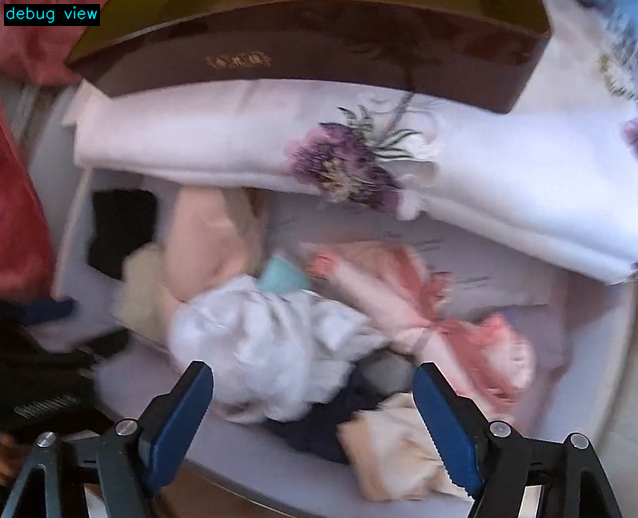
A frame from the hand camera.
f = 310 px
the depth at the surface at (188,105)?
20.2 cm from the camera.

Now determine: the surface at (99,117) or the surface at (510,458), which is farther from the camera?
Looks like the surface at (99,117).

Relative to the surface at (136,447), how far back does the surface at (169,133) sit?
The surface at (169,133) sits 14.3 cm further back.

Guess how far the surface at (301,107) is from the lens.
It's roughly 18.1 cm from the lens.

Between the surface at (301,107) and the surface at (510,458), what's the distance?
Straight line: 20.3 cm.

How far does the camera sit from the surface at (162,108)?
Depth: 20.8 cm.

